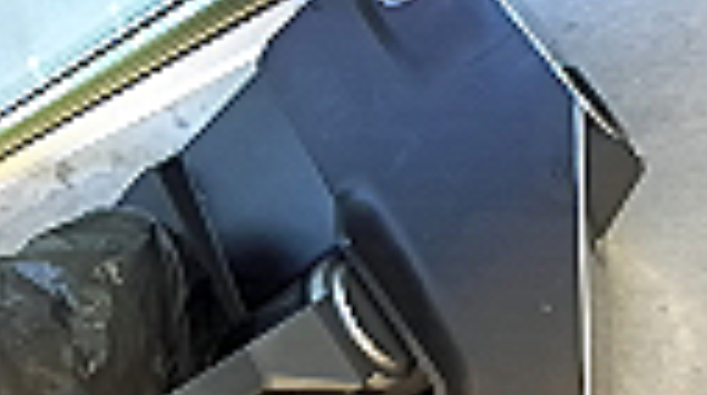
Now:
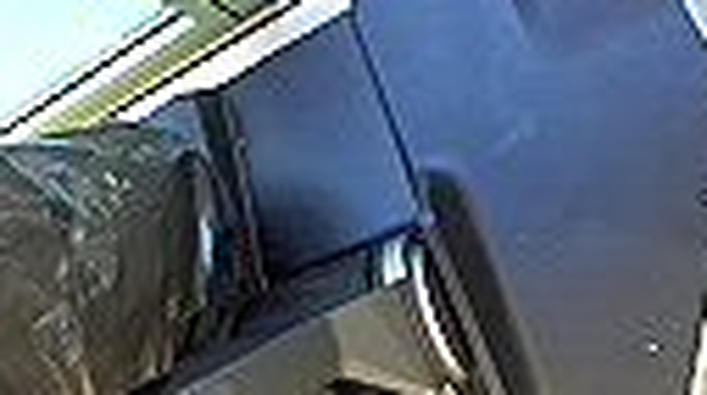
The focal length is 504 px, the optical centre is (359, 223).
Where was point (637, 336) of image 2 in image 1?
[532, 300]
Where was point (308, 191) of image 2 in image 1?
[265, 231]
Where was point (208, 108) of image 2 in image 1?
[171, 177]
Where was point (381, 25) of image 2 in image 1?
[287, 80]
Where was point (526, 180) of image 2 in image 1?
[421, 188]
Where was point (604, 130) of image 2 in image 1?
[472, 133]
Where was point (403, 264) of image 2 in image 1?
[324, 285]
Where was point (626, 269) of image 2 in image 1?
[511, 247]
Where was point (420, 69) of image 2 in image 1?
[324, 110]
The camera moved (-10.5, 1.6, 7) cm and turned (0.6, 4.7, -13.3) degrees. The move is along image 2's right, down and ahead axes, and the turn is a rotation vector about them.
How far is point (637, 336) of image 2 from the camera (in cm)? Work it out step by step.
Same point in image 1: (532, 300)
Lens distortion: small
Corrected for the turn = (532, 300) rotated by (-0.6, -4.7, 13.3) degrees = (465, 336)
Shift in x = 465 − 637 = -172 px
Pixels from centre = 465 − 359 = 106 px
Depth = (focal length × move right − pixels from centre × move ahead) / shift = (504 × (-10.5) − 106 × 7) / (-172) = (-5292 − 742) / (-172) = -6034 / (-172) = 35.1 cm
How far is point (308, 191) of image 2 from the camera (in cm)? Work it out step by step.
Same point in image 1: (265, 231)
Lens distortion: small
Corrected for the turn = (265, 231) rotated by (-0.6, -4.7, 13.3) degrees = (222, 209)
Shift in x = 222 − 308 = -86 px
Pixels from centre = 222 − 359 = -137 px
Depth = (focal length × move right − pixels from centre × move ahead) / shift = (504 × (-10.5) − (-137) × 7) / (-86) = (-5292 − (-959)) / (-86) = -4333 / (-86) = 50.4 cm
